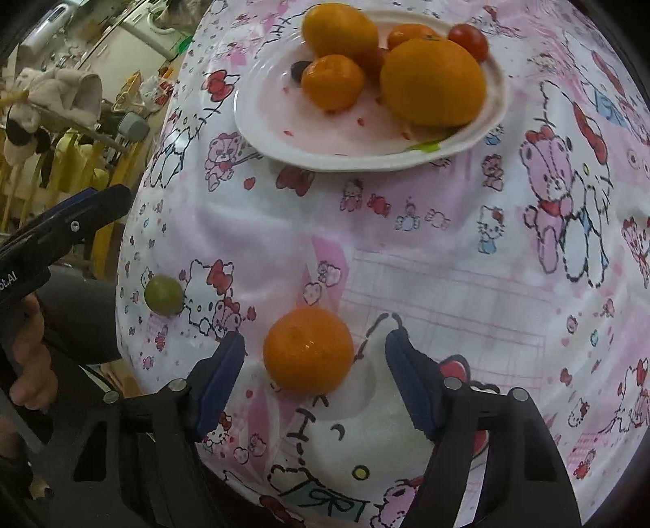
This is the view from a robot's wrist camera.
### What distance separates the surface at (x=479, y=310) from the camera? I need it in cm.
10.2 cm.

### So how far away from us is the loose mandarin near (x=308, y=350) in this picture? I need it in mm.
104 mm.

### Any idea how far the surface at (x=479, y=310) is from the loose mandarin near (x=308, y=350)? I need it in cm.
8.5 cm.

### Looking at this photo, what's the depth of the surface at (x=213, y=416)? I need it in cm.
7.0 cm.

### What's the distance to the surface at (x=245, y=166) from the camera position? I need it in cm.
16.7 cm.

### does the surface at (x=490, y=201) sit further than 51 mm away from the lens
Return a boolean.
True

